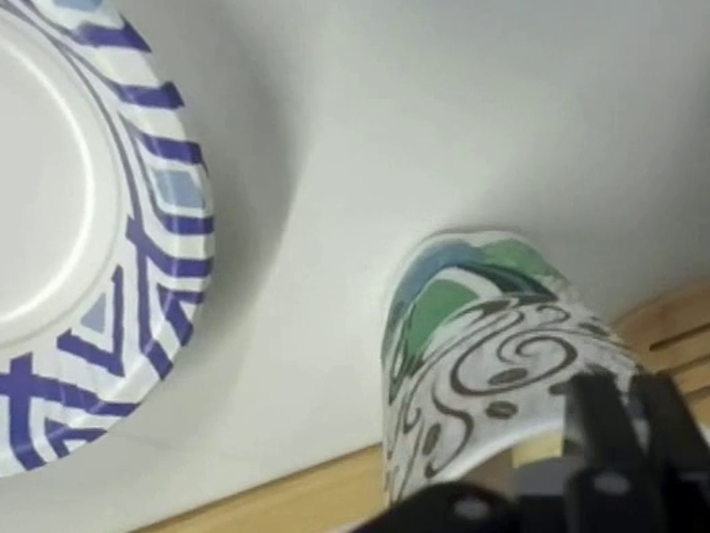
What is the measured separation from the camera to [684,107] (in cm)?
29.8

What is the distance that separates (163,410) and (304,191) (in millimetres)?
85

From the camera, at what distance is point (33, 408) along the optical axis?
269 millimetres

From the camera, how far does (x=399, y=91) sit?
0.287 m

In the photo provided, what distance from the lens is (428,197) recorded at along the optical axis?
0.300 meters

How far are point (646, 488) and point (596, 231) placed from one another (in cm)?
19.4

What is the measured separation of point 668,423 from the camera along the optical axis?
14.4cm

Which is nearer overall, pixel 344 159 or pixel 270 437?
pixel 344 159

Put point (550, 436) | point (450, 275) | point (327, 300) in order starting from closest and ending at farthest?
point (550, 436) → point (450, 275) → point (327, 300)

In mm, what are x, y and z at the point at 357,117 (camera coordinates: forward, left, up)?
(288, -1, 42)

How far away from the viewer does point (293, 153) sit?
0.290 metres

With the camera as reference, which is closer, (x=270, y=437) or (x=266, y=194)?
(x=266, y=194)

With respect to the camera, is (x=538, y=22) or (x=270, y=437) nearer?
(x=538, y=22)

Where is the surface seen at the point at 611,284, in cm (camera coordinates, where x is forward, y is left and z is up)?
(31.9, -8.4, -0.6)

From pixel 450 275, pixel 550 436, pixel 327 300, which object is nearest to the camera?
pixel 550 436

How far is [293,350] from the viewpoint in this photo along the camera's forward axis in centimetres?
31.5

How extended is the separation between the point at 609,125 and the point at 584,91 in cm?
1.3

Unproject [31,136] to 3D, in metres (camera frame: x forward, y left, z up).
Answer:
(0.272, 0.083, 0.033)

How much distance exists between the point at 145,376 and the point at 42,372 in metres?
0.035

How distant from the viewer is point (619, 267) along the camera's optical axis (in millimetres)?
317

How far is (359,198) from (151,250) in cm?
6.8

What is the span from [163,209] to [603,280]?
149 millimetres

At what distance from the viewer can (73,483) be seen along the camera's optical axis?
12.81 inches
